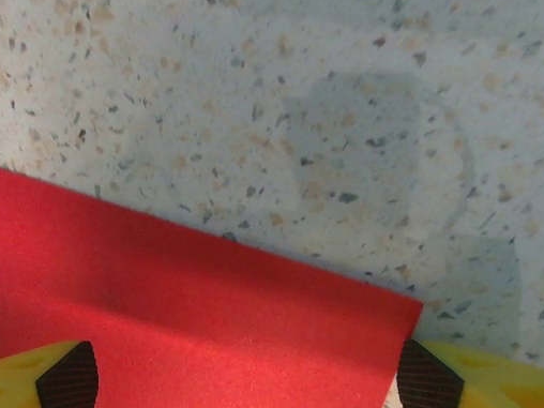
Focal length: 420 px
The red sheet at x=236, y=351 lies roughly 1 centimetre from the fingertips.
